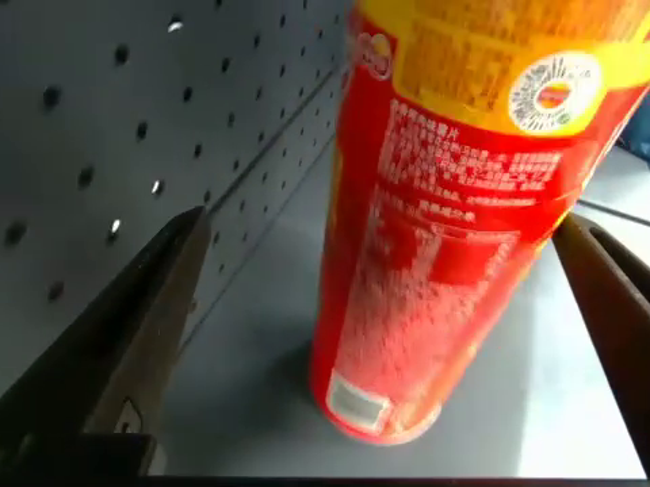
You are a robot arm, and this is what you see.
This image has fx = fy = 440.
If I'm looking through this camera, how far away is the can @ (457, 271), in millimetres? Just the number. 107
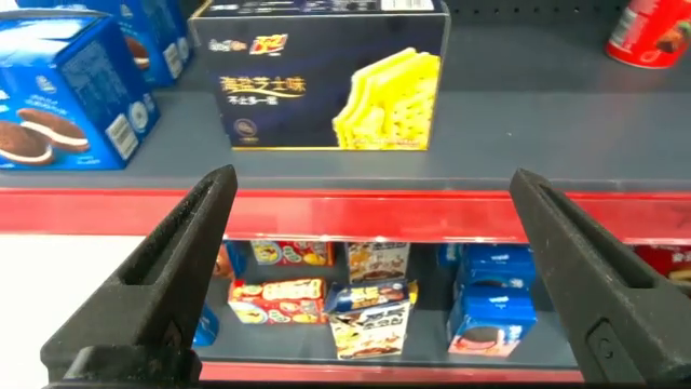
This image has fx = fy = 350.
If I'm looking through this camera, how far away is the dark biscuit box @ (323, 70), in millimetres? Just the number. 238
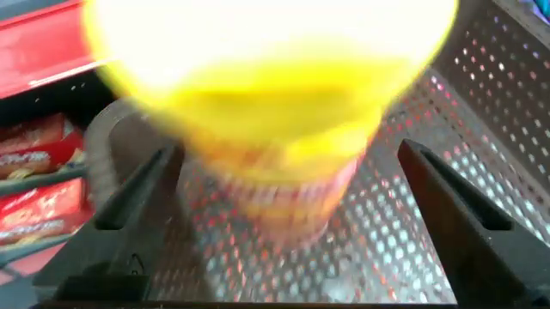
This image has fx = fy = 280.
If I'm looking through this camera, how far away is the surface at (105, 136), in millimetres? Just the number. 214
